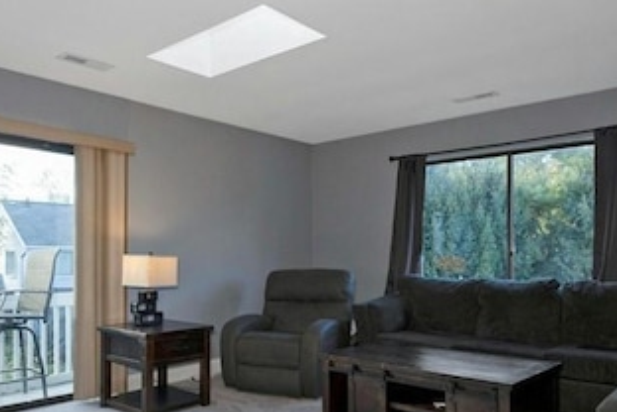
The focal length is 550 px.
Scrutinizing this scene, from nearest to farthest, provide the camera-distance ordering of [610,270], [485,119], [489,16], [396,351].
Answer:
[489,16], [396,351], [610,270], [485,119]

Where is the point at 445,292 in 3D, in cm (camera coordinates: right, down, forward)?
(120, 78, 483)

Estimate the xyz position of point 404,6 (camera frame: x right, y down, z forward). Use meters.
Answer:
(0.48, -1.00, 2.95)

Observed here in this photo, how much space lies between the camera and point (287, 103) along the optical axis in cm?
474

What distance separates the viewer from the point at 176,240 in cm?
487

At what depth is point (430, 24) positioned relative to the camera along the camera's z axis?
3.18m

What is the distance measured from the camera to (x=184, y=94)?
4.40 m

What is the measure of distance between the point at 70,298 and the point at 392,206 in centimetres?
318

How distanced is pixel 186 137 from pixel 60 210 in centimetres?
132

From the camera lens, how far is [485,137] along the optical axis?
16.9ft

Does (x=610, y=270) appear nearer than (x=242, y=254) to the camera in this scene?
Yes

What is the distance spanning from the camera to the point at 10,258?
3.97 meters

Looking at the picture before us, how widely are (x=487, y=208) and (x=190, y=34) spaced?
3.14 meters

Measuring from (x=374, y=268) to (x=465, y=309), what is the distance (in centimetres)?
127

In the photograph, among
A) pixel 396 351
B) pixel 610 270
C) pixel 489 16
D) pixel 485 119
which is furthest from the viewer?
pixel 485 119

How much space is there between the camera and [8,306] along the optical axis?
3.96 m

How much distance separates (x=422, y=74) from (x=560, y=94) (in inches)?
52.7

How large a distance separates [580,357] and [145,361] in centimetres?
298

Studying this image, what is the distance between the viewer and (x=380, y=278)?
571 cm

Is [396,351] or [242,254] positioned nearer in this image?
[396,351]

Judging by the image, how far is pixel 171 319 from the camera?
4.60m

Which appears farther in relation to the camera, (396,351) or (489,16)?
(396,351)

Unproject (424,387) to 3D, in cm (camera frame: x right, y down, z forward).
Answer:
(68, 107, 317)
